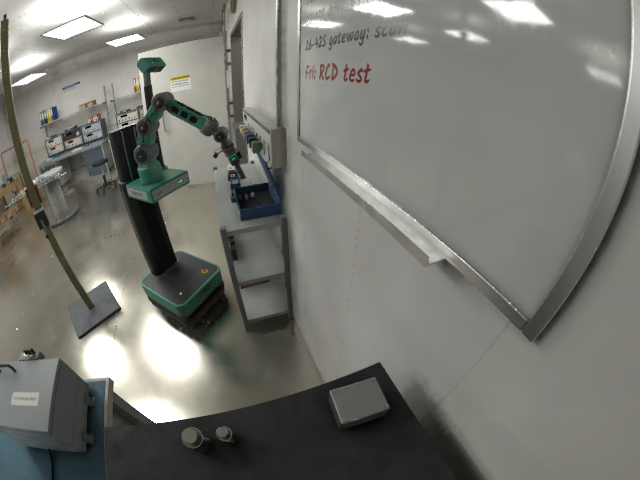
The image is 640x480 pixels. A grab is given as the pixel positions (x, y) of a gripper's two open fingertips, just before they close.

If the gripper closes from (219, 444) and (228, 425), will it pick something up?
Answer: Yes

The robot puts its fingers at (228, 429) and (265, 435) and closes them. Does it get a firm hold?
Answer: No

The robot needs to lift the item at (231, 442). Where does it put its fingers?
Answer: [[219, 446], [236, 427]]

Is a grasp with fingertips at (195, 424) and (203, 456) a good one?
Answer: Yes

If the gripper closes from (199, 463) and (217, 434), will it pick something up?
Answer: No

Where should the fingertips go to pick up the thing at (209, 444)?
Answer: [[188, 454], [205, 428]]

